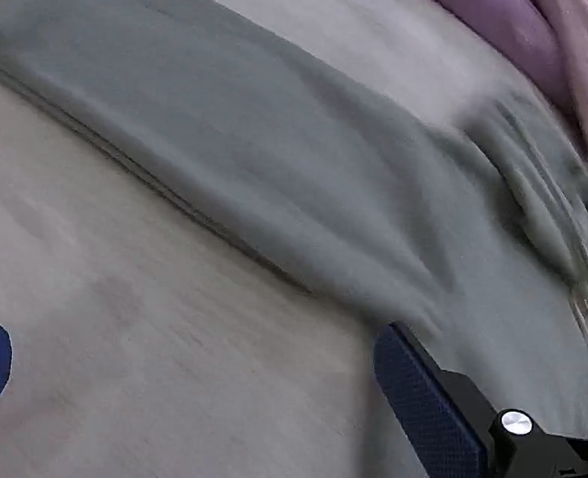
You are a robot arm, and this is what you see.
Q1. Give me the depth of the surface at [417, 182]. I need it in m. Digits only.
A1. 0.327

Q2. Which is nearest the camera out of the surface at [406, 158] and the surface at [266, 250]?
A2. surface at [266, 250]

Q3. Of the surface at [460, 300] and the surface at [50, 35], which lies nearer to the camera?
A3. surface at [50, 35]

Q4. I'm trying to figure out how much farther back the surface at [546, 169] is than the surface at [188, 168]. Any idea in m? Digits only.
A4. 0.159

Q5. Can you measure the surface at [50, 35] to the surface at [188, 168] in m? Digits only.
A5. 0.116

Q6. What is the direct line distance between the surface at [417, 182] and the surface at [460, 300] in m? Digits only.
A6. 0.089

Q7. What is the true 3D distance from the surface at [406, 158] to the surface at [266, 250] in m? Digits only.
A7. 0.157

